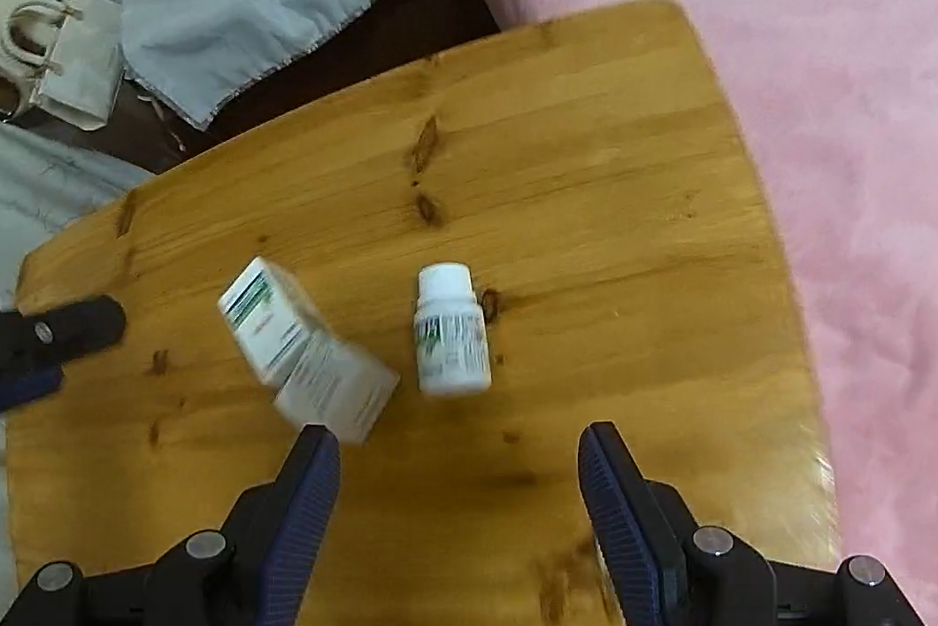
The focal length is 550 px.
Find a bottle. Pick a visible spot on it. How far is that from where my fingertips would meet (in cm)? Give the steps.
Where the fingertips would meet: at (465, 444), depth: about 12.9 cm
Bottle: at (450, 335), depth: about 23.0 cm
Forward = object depth - fingertip depth = 23.0 - 12.9 = 10.1 cm
Right of the fingertips: about -0.5 cm
Down from the fingertips: about -1.9 cm
Straight-line distance = sqrt(forward^2 + right^2 + down^2) = sqrt(10.1^2 + (-0.5)^2 + (-1.9)^2) = 10.3 cm
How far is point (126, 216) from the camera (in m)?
0.388
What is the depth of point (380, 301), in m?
0.280
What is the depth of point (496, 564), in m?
0.225
